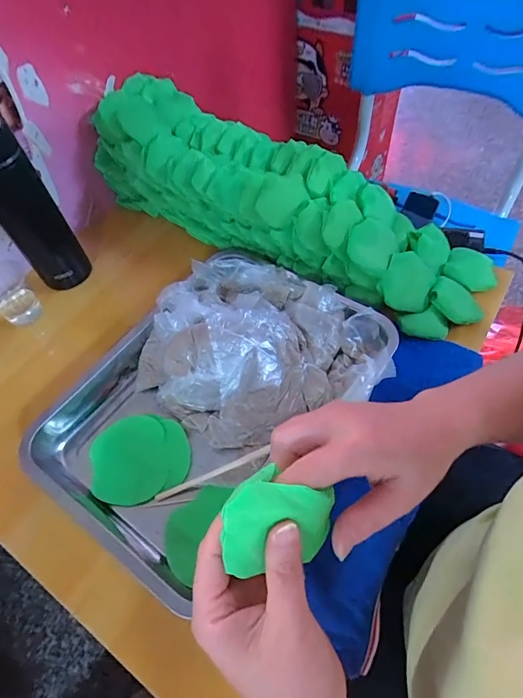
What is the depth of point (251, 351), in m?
0.41
